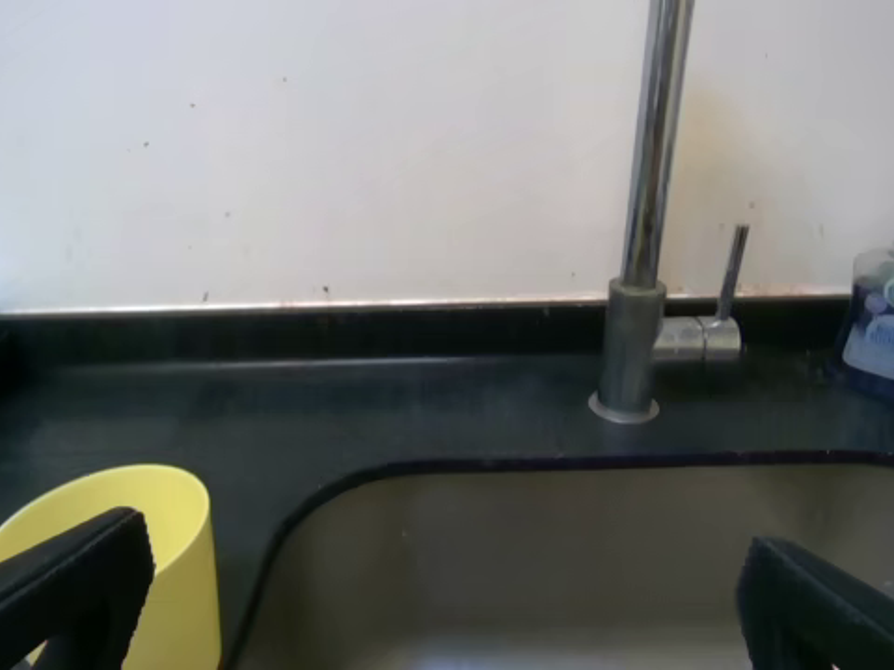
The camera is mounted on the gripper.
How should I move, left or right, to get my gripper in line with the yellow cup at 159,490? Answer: left
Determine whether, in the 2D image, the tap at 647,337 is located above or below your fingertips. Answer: above
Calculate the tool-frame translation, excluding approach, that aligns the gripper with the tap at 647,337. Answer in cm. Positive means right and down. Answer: (12.4, 10.7)
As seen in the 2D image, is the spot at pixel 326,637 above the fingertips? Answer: no
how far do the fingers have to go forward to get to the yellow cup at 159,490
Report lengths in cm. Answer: 12.3
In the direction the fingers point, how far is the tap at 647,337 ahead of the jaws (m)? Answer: 0.277
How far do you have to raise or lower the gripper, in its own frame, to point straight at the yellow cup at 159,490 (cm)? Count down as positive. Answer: 10.0
